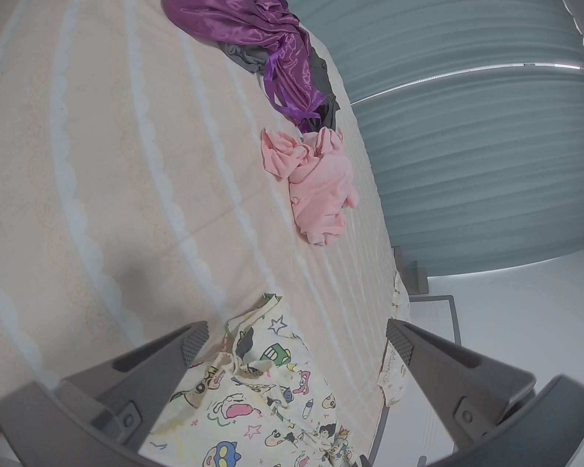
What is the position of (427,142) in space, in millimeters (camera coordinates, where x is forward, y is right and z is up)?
(1096, 969, 650)

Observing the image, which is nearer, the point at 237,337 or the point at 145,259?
the point at 145,259

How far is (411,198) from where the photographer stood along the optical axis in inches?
53.06

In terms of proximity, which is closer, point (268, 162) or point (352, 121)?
point (268, 162)

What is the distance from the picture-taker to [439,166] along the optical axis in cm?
113.1

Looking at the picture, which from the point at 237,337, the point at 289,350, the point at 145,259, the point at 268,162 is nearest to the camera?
the point at 145,259

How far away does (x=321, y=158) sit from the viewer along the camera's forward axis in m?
0.282

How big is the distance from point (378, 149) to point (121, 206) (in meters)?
1.547

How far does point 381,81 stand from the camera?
40.37 inches

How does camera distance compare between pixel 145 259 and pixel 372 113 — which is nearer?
pixel 145 259

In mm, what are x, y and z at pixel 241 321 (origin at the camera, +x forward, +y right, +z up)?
(189, -54, -94)

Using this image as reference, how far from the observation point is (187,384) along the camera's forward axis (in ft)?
0.415

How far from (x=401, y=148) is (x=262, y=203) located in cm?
140.8

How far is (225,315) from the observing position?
0.178 meters

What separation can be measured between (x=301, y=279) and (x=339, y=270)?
0.543 feet

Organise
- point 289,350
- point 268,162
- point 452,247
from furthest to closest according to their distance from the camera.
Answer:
point 452,247, point 268,162, point 289,350

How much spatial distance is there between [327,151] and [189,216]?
9.83 inches

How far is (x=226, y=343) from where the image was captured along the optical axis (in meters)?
0.167

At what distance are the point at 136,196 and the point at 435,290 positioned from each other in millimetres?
1920

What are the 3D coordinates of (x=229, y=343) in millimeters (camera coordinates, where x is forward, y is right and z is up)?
(167, -62, -109)

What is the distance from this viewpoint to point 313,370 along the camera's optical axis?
0.925 ft

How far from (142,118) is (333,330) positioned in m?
0.440

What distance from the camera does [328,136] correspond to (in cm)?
31.8
